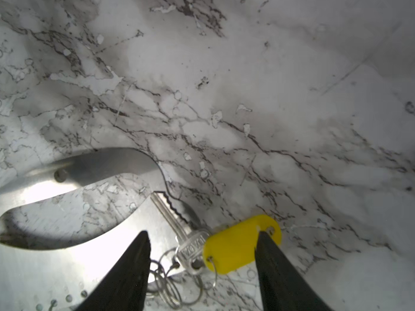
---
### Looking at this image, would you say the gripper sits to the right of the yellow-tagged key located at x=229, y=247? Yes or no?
no

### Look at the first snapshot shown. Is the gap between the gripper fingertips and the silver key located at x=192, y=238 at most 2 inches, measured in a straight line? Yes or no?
yes

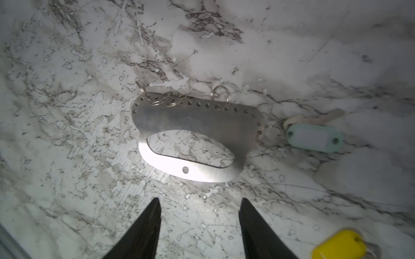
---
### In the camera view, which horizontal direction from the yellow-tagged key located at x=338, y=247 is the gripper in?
left

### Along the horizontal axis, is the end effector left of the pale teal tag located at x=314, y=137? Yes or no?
yes

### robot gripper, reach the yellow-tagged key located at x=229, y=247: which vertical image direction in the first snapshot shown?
down

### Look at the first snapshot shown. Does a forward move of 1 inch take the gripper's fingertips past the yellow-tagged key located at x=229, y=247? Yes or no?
yes

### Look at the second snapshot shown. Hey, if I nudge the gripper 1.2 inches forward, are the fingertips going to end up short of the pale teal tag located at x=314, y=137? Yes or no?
yes

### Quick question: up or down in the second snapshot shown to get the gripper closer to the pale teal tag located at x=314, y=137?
up

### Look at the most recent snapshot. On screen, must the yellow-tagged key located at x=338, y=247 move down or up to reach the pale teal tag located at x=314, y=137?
up

